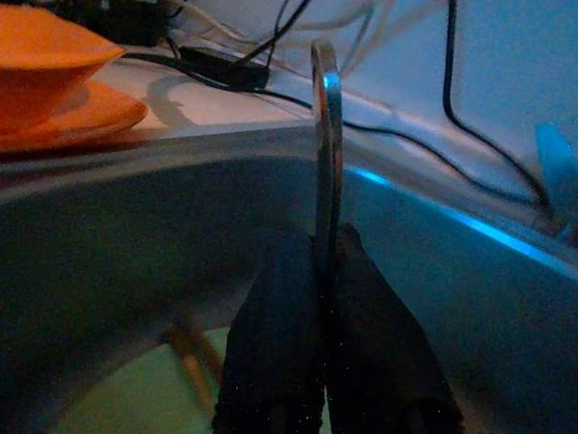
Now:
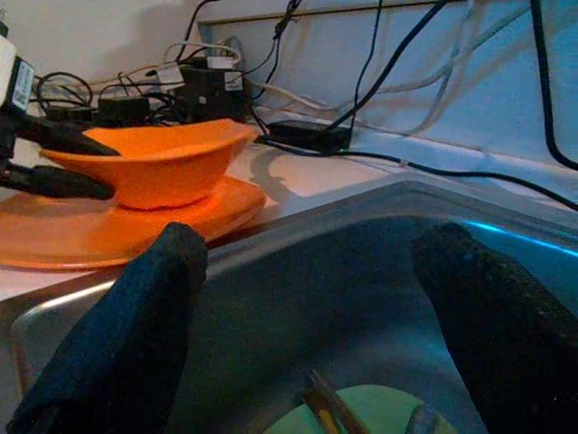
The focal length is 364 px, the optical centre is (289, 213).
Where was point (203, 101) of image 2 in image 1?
[105, 7]
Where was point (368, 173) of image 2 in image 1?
[276, 113]
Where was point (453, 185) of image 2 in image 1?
[356, 137]
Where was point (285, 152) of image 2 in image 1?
[194, 80]
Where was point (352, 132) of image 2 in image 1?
[269, 71]
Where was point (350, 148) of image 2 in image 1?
[266, 88]
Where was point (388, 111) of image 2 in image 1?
[307, 53]
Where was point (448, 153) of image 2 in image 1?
[358, 105]
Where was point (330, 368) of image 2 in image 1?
[207, 308]
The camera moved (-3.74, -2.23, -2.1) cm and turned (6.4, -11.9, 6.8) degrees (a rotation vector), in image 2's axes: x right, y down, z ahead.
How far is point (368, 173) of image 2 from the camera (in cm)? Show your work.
In image 1: (276, 113)
Lens distortion: small
With the camera's turn undone = (276, 113) rotated by (-6.4, 11.9, -6.8) degrees = (342, 153)
Disparity in x = 342 - 368 = -26 px
Pixels from centre = 342 - 289 = 53 px
Depth = (focal length · move right - pixels from centre · move ahead) / disparity = (364 · (-3.74) - 53 · (-2.1)) / (-26) = (-1361.36 - (-111.3)) / (-26) = -1250.06 / (-26) = 48.1 cm
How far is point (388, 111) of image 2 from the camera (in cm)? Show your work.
In image 1: (307, 53)
Lens distortion: small
With the camera's turn undone = (307, 53) rotated by (-6.4, 11.9, -6.8) degrees = (365, 91)
Disparity in x = 365 - 388 = -23 px
Pixels from centre = 365 - 289 = 76 px
Depth = (focal length · move right - pixels from centre · move ahead) / disparity = (364 · (-3.74) - 76 · (-2.1)) / (-23) = (-1361.36 - (-159.6)) / (-23) = -1201.76 / (-23) = 52.3 cm
